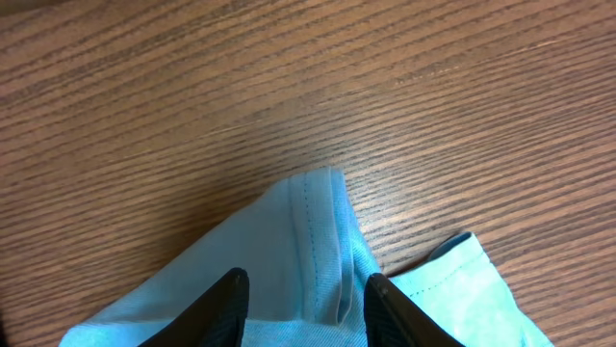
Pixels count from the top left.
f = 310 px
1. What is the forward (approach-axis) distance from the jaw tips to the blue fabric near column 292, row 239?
Around 3.2 cm.
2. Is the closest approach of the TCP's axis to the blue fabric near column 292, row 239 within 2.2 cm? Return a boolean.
True
